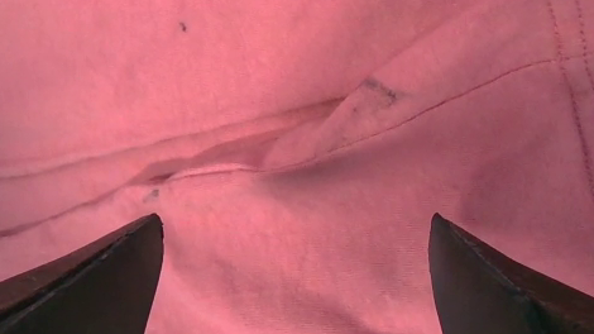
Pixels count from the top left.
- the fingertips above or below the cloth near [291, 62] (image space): Below.
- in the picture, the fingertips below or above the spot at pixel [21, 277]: Above.
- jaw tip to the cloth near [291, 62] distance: 64 millimetres.
